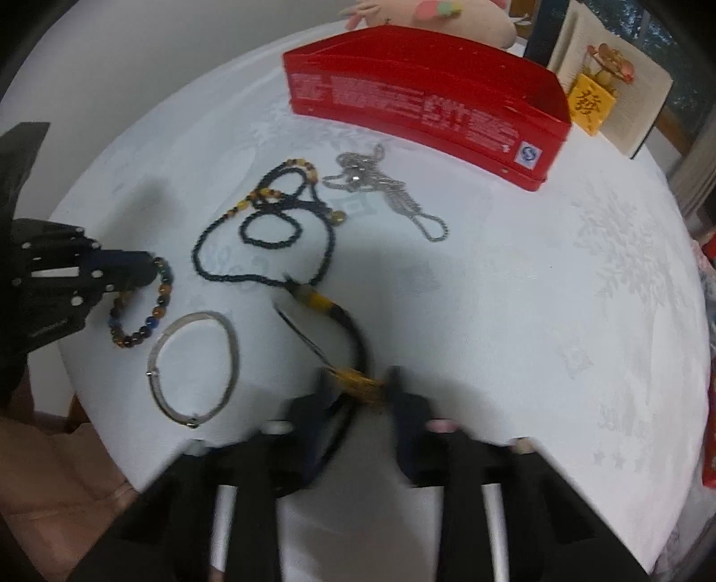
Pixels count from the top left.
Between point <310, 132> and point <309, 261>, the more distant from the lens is point <310, 132>.
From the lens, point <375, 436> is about 112mm away.
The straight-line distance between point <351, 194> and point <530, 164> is 134mm.
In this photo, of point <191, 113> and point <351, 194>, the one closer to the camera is point <351, 194>.
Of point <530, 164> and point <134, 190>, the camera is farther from point <134, 190>.
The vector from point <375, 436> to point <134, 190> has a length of 312mm.
